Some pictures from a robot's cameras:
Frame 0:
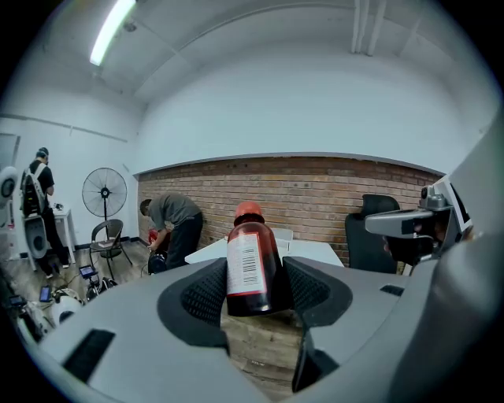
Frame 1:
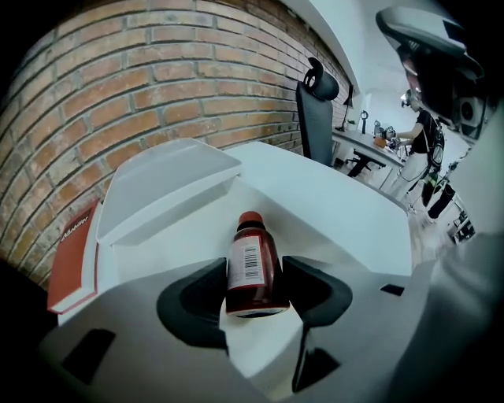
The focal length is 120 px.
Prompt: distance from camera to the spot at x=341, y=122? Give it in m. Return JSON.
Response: {"result_m": 1.18}

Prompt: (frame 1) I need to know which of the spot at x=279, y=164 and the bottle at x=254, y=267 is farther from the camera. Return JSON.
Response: {"result": "spot at x=279, y=164"}

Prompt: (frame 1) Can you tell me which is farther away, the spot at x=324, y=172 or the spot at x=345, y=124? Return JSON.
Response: {"result": "spot at x=345, y=124"}

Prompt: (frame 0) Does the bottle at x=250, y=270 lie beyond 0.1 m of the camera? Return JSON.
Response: {"result": false}

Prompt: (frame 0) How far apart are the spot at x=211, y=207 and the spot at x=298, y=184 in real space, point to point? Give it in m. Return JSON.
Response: {"result_m": 0.85}

